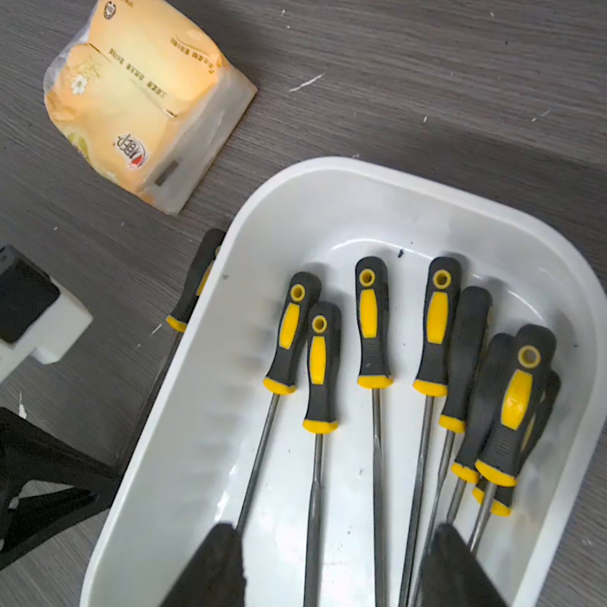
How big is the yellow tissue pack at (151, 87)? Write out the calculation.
Physical size: about 10.4 cm
Edges: (93, 167), (197, 26)
Apparent size = sqrt((197 - 93)^2 + (167 - 26)^2) = 175 px
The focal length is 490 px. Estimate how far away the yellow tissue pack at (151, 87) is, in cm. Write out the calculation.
Distance from the camera = focal length * physical size / apparent size = 490 * 10.4 / 175 = 29.1 cm
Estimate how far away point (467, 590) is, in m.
0.067
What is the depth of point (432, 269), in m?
0.233
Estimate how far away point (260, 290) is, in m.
0.246
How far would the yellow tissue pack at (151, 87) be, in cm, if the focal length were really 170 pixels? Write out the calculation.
Distance from the camera = focal length * physical size / apparent size = 170 * 10.4 / 175 = 10.1 cm
